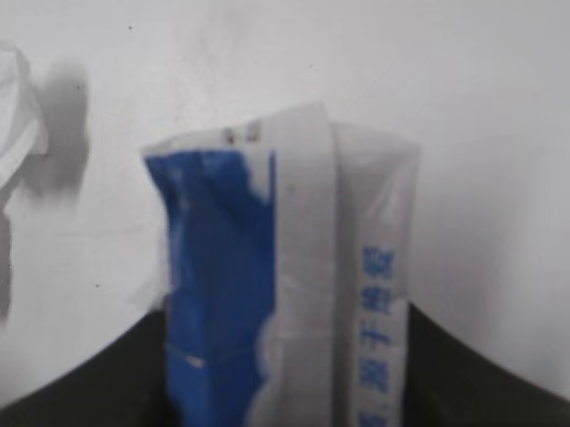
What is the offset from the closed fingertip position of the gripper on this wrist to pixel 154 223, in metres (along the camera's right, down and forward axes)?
(-0.048, -0.016, 0.043)

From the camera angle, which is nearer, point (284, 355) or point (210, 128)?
point (284, 355)

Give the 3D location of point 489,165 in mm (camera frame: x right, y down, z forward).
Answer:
(75, -12, 164)

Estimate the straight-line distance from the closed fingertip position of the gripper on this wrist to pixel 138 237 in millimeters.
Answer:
70

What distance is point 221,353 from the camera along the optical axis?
2.31 inches

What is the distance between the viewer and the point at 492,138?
0.534 ft

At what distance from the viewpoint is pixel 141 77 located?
0.522ft

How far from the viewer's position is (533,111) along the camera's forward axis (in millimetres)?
162

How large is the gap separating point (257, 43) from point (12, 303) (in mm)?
134

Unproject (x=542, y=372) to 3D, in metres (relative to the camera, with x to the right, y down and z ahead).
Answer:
(0.099, 0.068, 0.171)

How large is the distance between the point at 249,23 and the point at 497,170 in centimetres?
10.6

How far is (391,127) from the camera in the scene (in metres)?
0.162

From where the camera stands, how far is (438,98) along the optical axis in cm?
16.1

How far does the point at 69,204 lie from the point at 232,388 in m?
0.129

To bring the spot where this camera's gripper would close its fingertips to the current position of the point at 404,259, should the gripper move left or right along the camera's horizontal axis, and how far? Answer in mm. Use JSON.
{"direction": "right", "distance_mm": 45}

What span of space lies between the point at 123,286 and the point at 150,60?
0.277ft

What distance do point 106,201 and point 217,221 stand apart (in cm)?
12.0

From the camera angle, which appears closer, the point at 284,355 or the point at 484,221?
the point at 284,355

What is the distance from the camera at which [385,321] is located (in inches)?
3.29

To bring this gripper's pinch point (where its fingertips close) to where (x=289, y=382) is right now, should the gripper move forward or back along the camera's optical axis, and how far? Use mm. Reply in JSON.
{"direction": "back", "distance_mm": 60}

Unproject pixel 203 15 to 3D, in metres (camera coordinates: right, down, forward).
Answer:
(-0.030, -0.065, 0.157)

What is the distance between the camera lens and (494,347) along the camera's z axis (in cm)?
17.0

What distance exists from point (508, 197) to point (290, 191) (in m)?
0.134

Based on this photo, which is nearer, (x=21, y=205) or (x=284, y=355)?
(x=284, y=355)

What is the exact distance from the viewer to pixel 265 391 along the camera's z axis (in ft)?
0.197
